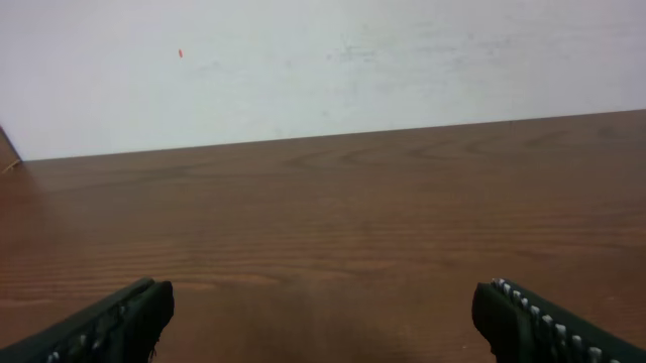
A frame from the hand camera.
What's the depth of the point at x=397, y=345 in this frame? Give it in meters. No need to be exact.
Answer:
0.26 m
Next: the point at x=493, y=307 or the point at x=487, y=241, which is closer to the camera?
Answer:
The point at x=493, y=307
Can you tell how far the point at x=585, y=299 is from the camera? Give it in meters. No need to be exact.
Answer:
0.28 m
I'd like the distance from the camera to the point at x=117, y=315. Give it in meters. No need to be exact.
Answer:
0.08 m
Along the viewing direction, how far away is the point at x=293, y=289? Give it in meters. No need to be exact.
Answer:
0.31 m
